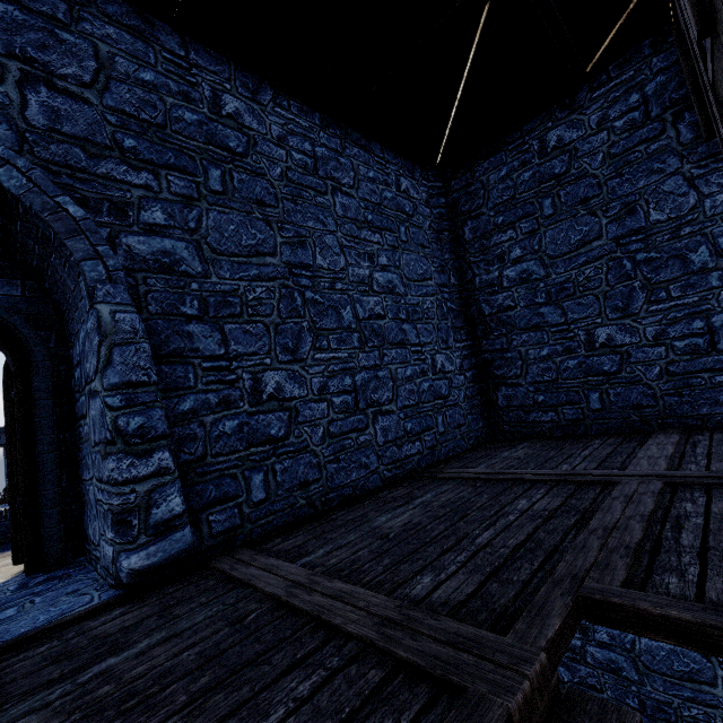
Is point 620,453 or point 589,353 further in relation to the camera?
point 589,353

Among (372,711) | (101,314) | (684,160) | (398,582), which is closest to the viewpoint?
(372,711)

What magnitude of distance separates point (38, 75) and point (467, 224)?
22.4 feet

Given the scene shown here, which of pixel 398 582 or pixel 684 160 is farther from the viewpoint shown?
pixel 684 160

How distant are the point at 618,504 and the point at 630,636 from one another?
202 inches

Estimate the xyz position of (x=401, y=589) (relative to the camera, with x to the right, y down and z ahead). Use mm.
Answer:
(256, 1452, 2307)

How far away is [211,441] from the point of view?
3.62 metres

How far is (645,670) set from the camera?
5.89 metres

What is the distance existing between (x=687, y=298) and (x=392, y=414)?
4.70 m

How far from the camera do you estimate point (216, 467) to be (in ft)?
11.8

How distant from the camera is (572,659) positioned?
671cm

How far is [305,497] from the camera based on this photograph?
4.21 m

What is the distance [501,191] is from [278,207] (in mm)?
4818

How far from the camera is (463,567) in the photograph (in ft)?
8.02

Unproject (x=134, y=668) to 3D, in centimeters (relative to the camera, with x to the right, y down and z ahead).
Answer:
(-123, 167, 196)

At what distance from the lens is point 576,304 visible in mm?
6395

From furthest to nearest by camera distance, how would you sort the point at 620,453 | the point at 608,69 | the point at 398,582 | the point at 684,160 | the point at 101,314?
the point at 608,69 > the point at 684,160 > the point at 620,453 > the point at 101,314 > the point at 398,582

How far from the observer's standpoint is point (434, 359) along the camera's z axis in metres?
6.60

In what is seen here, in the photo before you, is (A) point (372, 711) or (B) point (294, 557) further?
(B) point (294, 557)

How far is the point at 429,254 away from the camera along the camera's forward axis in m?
7.22

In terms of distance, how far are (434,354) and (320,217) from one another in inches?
121

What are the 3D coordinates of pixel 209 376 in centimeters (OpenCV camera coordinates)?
(-157, 16, 373)

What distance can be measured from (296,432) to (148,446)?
1.64 m
